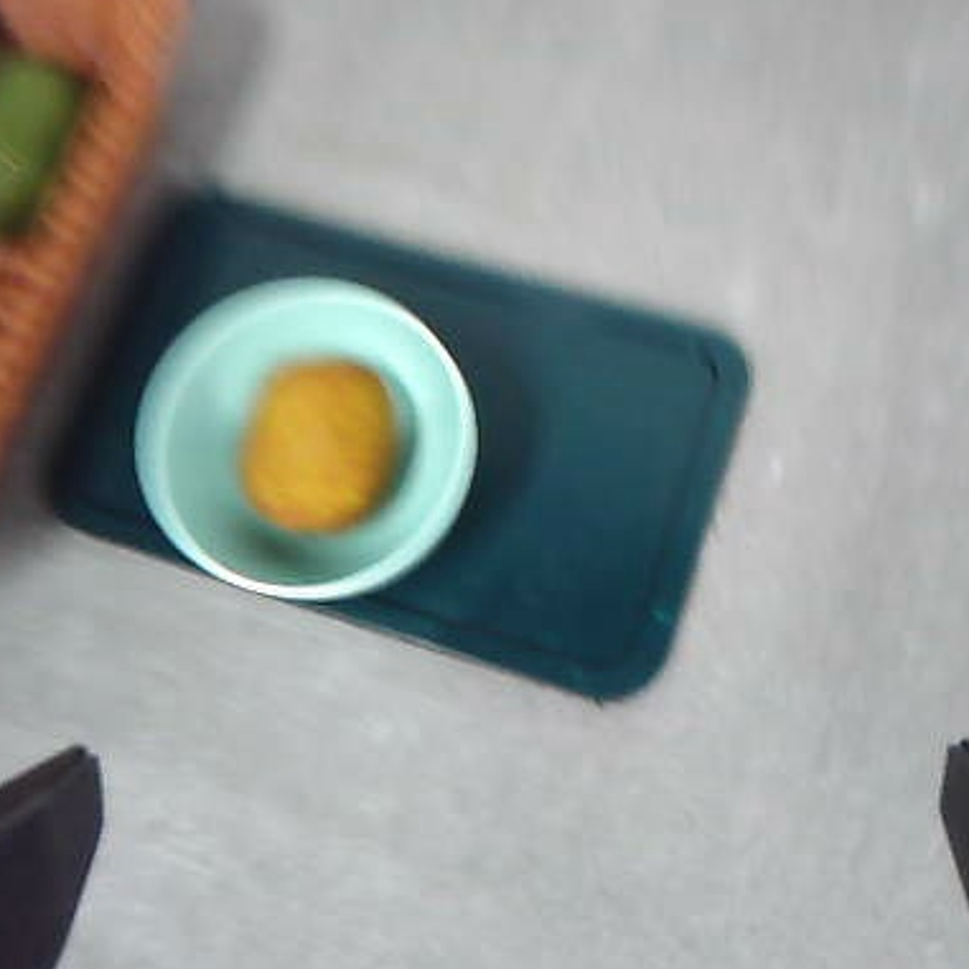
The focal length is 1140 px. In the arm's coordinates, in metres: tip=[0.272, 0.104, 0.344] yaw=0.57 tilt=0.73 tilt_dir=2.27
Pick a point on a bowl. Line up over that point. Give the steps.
Bowl: at (204, 387)
Going straight down, the gripper lands at: (617, 888)
Error right in the image ≈ -0.152 m
Error up in the image ≈ 0.180 m
Image right, in the arm's axes = (cos(yaw), sin(yaw)) = (cos(0.57), sin(0.57)) = (0.842, 0.540)
Image up, in the arm's axes = (-sin(yaw), cos(yaw)) = (-0.540, 0.842)
Move = error right · image right + error up · image up = -0.152 · (0.842, 0.540) + 0.180 · (-0.540, 0.842) = (-0.225, 0.069) m
Target = tip + move = (0.272, 0.104) + (-0.225, 0.069) = (0.047, 0.173) m
Distance to move = √((-0.225)² + 0.069²) = 0.235 m
Lined up before the move (within 0.02 m)? 0.235 ≥ 0.02, so no
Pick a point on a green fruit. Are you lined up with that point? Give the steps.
Green fruit: at (11, 113)
Going straight down, the gripper lands at: (617, 888)
Error right in the image ≈ -0.234 m
Error up in the image ≈ 0.294 m
Image right, in the arm's axes = (cos(yaw), sin(yaw)) = (cos(0.57), sin(0.57)) = (0.842, 0.540)
Image up, in the arm's axes = (-sin(yaw), cos(yaw)) = (-0.540, 0.842)
Move = error right · image right + error up · image up = -0.234 · (0.842, 0.540) + 0.294 · (-0.540, 0.842) = (-0.356, 0.121) m
Target = tip + move = (0.272, 0.104) + (-0.356, 0.121) = (-0.084, 0.225) m
Distance to move = √((-0.356)² + 0.121²) = 0.376 m
Lined up (within 0.02 m)? 0.376 ≥ 0.02, so no
